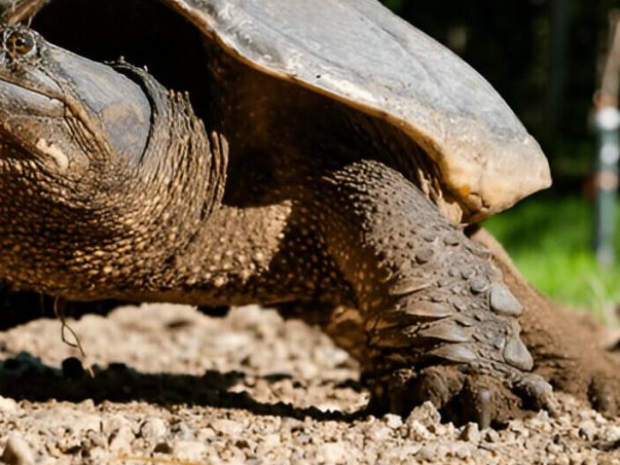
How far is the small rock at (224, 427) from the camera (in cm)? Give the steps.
Edges: (209, 423), (243, 430)
Actual size ~ 7.0 cm
Apparent size = sqrt((243 - 209)**2 + (430 - 423)**2) = 35 px
Focal length ~ 1210 px
Depth = focal length * actual size / apparent size = 1210 * 7.0 / 35 = 242.0 cm
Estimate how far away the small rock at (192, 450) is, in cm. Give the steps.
Edges: (172, 450), (208, 451)
Actual size ~ 6.4 cm
Apparent size = sqrt((208 - 172)**2 + (451 - 450)**2) = 36 px
Depth = focal length * actual size / apparent size = 1210 * 6.4 / 36 = 215.1 cm
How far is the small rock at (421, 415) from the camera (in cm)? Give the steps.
Edges: (410, 425), (432, 404)
Actual size ~ 6.3 cm
Apparent size = sqrt((432 - 410)**2 + (425 - 404)**2) = 30 px
Depth = focal length * actual size / apparent size = 1210 * 6.3 / 30 = 254.1 cm
